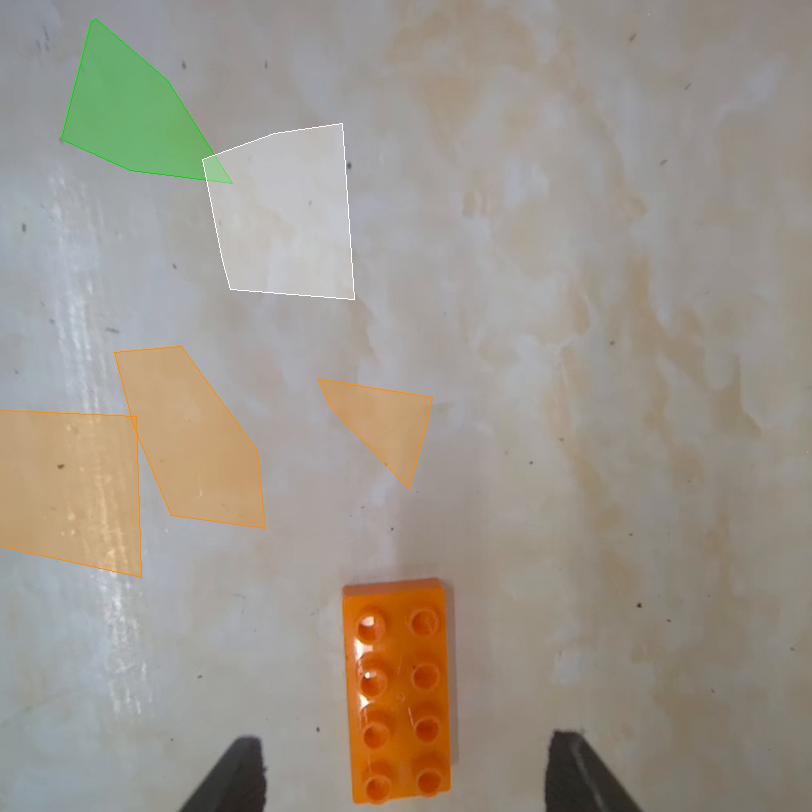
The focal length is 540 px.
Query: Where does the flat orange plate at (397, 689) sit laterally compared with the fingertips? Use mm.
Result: About 2 millimetres left, I think.
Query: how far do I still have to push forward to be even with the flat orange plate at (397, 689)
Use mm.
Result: I'd say 57 millimetres.
